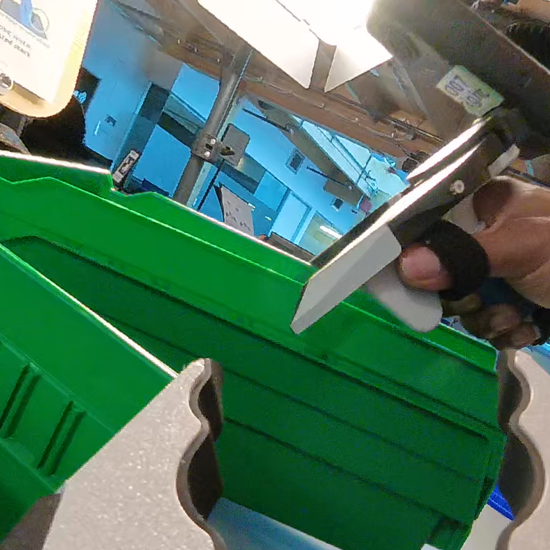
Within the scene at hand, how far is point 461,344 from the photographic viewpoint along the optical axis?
1.099 feet

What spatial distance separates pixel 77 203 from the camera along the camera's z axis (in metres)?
0.31

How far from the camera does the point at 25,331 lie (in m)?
0.20

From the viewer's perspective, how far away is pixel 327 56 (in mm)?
941

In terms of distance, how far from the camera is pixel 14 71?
0.66m

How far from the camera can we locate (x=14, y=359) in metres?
0.20
